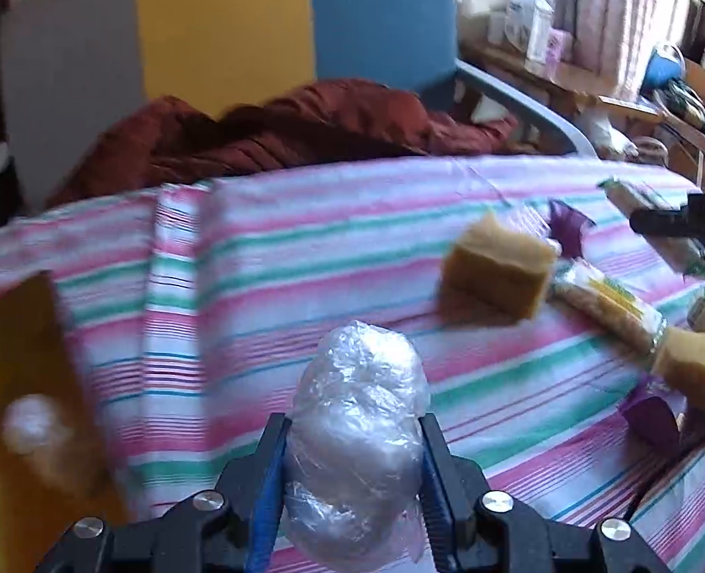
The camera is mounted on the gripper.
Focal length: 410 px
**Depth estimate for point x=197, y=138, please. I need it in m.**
That's 0.514 meters.

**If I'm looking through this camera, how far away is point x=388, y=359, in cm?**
12.3 centimeters, roughly.

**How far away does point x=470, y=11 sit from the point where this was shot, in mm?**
Somewhere near 1101 millimeters.

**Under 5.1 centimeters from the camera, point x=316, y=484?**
No.

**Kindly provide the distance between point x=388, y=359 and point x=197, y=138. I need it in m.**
My estimate is 0.508 meters.

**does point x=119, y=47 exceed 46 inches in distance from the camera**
No.

